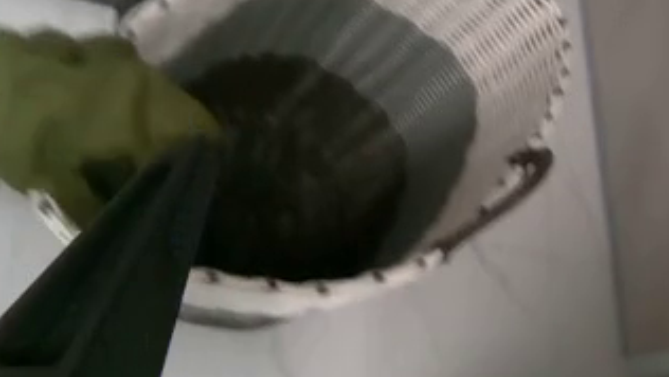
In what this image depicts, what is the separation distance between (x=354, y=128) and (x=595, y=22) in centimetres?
67.4

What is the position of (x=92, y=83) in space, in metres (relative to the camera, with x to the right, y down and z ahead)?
(-0.148, -0.065, 0.442)

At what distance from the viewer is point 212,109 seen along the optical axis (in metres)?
0.919

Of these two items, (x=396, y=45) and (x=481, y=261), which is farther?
(x=481, y=261)

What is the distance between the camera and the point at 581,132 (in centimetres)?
127.7

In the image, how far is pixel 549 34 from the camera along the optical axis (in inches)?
28.57

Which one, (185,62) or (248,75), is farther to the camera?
(248,75)

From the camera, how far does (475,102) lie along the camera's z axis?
2.689ft

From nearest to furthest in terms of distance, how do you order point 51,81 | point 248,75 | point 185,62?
point 51,81, point 185,62, point 248,75

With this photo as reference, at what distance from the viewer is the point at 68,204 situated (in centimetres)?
50.1

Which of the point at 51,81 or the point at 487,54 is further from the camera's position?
the point at 487,54

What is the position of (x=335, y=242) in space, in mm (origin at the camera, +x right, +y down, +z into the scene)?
(5, 73, 956)

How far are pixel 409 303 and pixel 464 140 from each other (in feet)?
1.103

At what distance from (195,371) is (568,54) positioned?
0.605 m

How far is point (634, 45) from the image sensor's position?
123.6 centimetres

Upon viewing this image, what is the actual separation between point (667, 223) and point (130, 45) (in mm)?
956

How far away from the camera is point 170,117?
0.501 m

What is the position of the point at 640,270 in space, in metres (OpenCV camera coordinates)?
(0.542, 0.144, 1.154)

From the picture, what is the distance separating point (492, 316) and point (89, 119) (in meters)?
0.805

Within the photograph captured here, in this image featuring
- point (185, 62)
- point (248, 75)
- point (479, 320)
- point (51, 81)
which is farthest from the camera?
point (479, 320)

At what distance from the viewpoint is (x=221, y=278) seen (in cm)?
51.2

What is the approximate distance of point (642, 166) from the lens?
3.868 feet

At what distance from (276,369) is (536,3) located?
583 millimetres
